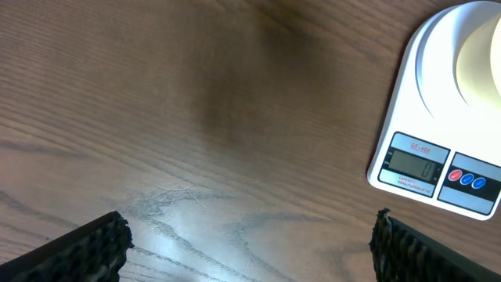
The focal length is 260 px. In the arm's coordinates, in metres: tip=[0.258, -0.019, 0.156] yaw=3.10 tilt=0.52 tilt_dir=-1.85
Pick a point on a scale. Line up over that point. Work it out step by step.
Scale: pixel (435, 164)
Going straight down, the gripper lands at: (229, 181)
Gap right in the picture ≈ 0.215 m
Gap up in the picture ≈ 0.019 m
Picture right, in the arm's axes = (cos(yaw), sin(yaw)) = (cos(3.10), sin(3.10)) = (-0.999, 0.042)
Picture up, in the arm's axes = (-sin(yaw), cos(yaw)) = (-0.042, -0.999)
Move = gap right × picture right + gap up × picture up = 0.215 × (-0.999, 0.042) + 0.019 × (-0.042, -0.999) = (-0.216, -0.010) m
Goal = tip + move = (0.258, -0.019) + (-0.216, -0.010) = (0.042, -0.029) m
Distance to move = √((-0.216)² + (-0.010)²) = 0.216 m
Lined up before the move (within 0.02 m)? 0.216 ≥ 0.02, so no
